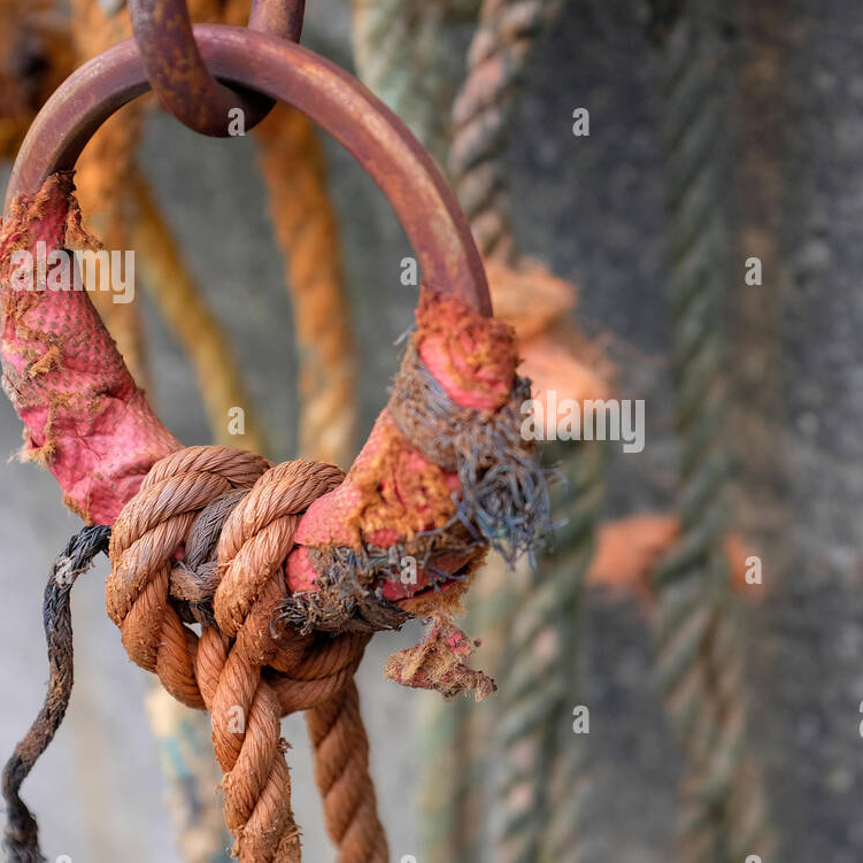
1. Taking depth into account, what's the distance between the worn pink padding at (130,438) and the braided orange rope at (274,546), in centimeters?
4.7
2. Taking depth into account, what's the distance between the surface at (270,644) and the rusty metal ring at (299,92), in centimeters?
11.6
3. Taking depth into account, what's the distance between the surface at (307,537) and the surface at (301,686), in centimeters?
4.6
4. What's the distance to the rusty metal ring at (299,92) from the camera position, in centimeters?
29.3
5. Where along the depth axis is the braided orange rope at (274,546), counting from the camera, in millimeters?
311
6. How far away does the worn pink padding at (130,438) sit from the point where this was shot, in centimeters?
33.1
